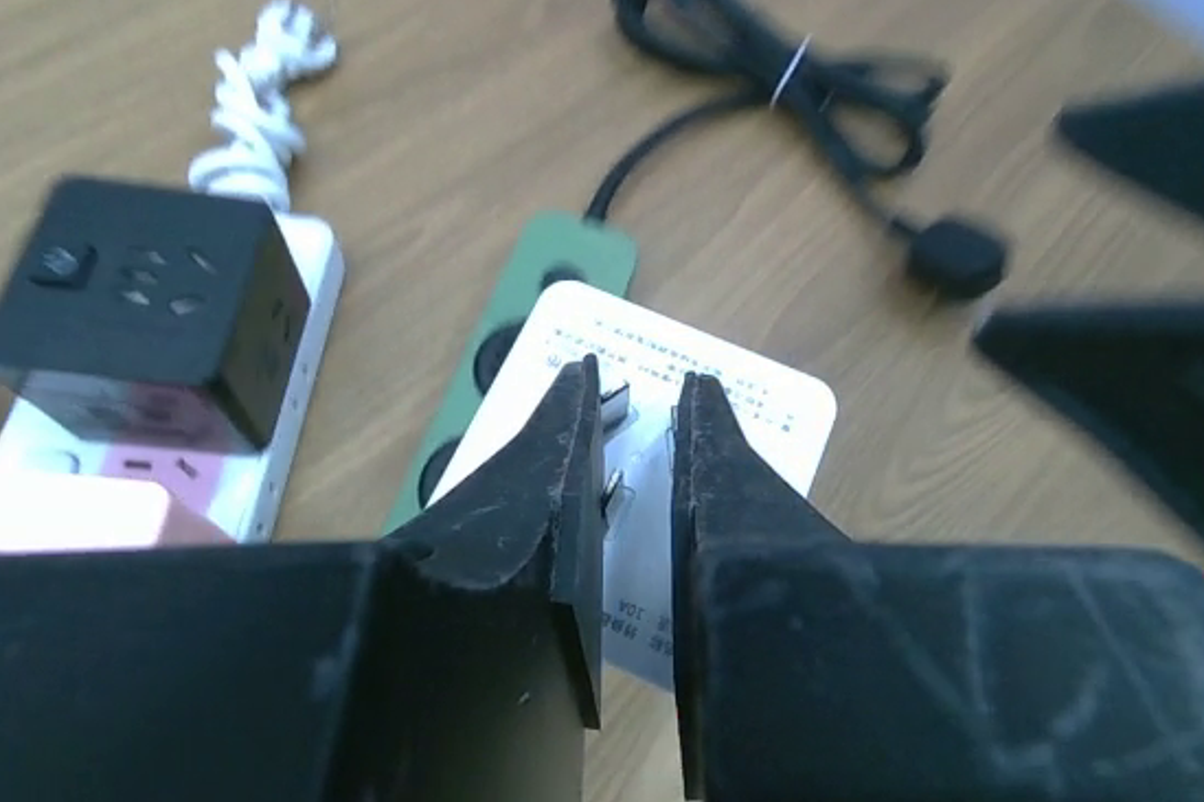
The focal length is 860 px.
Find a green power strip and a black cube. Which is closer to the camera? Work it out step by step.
Green power strip: at (560, 246), depth ≈ 32.7 cm
Black cube: at (145, 323), depth ≈ 22.3 cm
Compare the depths: 22.3 < 32.7
Closer: black cube
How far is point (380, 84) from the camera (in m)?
0.384
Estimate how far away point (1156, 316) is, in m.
0.137
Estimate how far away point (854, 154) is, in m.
0.400
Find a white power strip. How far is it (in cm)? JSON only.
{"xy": [786, 410], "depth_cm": 15.3}
